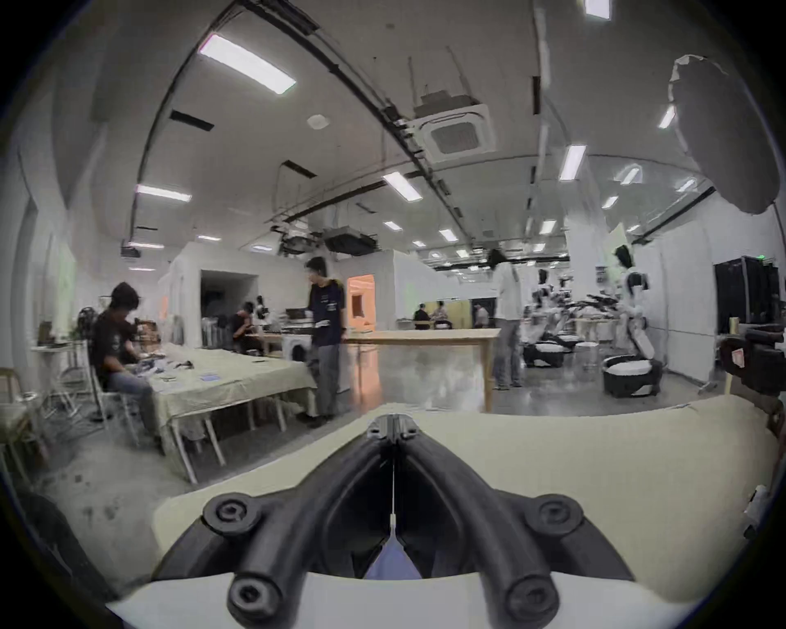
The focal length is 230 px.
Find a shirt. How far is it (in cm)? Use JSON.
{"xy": [326, 300], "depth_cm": 213.7}
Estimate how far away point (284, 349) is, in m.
2.603
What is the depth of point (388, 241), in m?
9.411
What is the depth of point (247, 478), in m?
0.494
